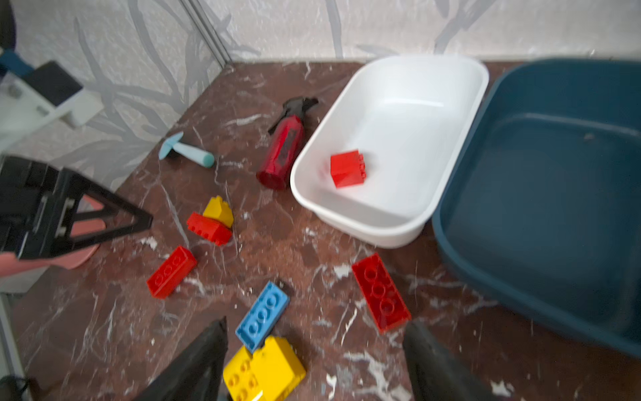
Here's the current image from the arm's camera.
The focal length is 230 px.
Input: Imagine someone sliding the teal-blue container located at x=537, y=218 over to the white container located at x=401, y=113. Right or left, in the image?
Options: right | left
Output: left
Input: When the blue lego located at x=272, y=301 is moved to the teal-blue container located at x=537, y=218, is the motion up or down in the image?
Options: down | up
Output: up
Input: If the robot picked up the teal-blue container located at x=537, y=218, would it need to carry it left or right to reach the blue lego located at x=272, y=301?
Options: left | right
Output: left
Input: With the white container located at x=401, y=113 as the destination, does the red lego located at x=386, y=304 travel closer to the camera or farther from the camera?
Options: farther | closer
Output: farther
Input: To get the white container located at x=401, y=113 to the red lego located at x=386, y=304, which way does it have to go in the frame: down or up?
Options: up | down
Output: down
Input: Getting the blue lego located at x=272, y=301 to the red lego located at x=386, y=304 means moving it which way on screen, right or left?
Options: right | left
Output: right
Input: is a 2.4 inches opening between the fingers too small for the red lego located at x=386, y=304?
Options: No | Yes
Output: No
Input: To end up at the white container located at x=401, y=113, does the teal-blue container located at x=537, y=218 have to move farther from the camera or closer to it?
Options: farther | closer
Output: farther
